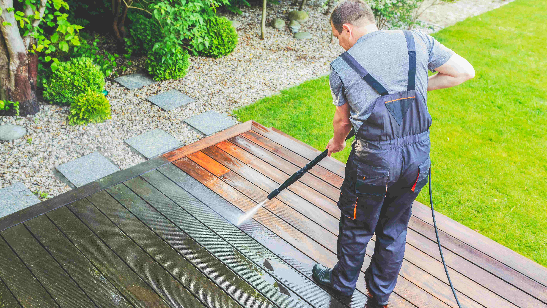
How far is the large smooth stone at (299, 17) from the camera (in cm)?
653.1
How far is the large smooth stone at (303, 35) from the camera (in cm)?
604.7
